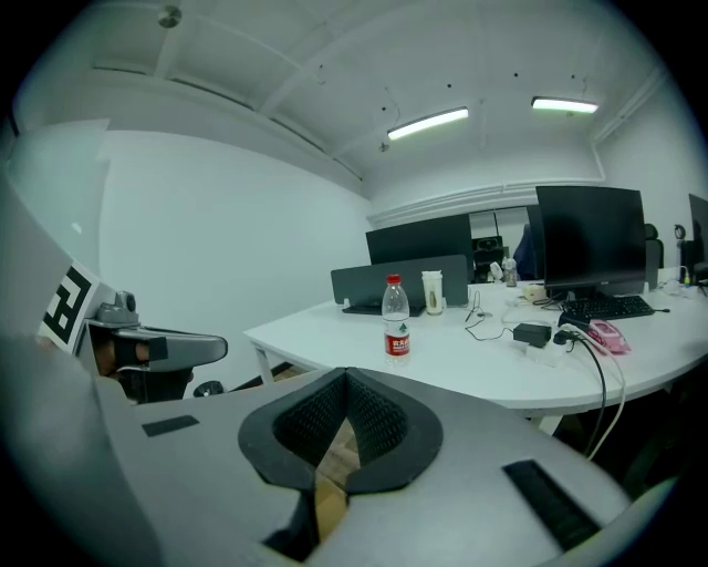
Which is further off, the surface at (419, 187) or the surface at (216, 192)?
surface at (419, 187)
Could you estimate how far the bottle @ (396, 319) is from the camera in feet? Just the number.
1.2
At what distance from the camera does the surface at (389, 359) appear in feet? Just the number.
1.3
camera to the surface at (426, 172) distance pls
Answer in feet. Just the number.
9.3
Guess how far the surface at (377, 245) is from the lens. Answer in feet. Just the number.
3.4
